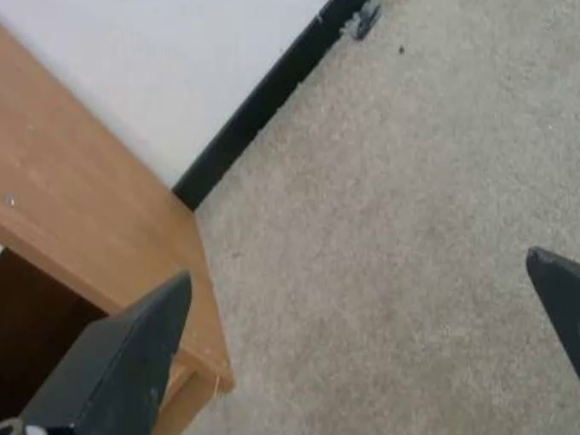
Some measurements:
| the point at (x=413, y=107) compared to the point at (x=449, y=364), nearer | point at (x=449, y=364) |
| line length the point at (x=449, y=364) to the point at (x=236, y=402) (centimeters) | 27.5 |
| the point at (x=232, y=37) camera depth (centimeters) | 75.3 |
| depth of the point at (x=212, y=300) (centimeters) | 64.4 |
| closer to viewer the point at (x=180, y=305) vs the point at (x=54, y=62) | point at (x=180, y=305) |
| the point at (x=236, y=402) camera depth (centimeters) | 53.6 |
